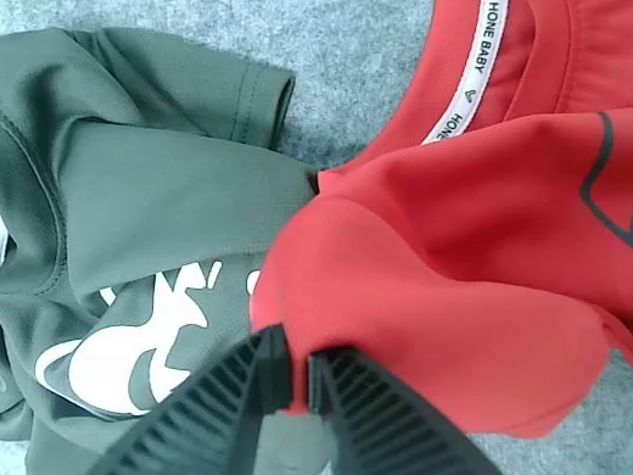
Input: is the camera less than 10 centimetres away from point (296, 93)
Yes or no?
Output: no
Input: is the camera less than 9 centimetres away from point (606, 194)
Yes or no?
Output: no
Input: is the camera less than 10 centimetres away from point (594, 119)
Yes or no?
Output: no
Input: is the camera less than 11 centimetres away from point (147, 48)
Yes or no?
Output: no
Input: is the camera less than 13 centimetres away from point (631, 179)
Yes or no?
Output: no
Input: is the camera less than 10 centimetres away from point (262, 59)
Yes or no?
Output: no
